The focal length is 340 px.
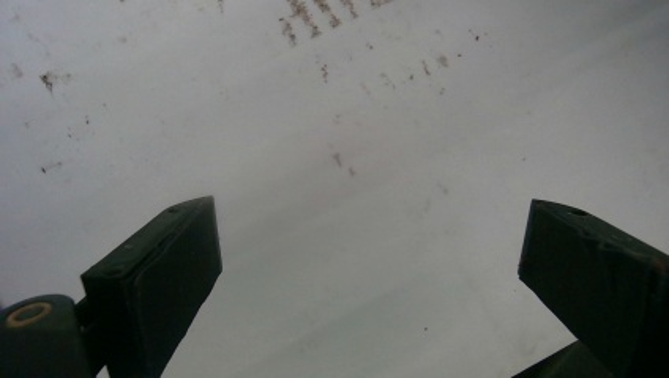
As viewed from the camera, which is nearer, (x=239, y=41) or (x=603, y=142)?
(x=239, y=41)

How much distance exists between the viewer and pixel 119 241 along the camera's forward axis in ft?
0.571

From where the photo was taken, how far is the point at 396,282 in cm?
19.1

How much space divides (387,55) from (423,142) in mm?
49

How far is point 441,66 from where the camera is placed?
0.182m

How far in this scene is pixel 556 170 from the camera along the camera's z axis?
0.194m

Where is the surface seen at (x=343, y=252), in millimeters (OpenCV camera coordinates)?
(5, 34, 186)

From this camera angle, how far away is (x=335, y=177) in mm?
182

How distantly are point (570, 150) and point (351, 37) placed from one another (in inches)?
5.47

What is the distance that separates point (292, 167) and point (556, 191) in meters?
0.150

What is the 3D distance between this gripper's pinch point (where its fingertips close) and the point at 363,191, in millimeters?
71

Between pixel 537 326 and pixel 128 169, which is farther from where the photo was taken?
pixel 537 326

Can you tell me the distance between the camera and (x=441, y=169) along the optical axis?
0.614 feet

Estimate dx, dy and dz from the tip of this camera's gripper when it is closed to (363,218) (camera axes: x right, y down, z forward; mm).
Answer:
(6, 8, 72)

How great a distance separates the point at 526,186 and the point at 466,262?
0.180 ft

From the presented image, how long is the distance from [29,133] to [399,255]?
0.197 m

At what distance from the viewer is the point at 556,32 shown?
0.187m

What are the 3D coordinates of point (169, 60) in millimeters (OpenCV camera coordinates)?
(-82, -64, 168)

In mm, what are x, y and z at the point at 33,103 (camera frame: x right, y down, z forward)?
(-146, -42, 164)

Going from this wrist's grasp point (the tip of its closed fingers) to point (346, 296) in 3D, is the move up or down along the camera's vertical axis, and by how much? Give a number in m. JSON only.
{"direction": "down", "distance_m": 0.052}

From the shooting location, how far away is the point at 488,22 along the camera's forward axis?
0.599 feet

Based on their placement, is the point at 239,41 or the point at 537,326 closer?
the point at 239,41

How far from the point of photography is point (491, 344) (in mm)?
200

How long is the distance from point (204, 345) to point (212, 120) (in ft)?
0.393

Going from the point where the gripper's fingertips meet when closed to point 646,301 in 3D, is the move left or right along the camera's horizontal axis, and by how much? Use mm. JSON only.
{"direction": "right", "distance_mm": 44}
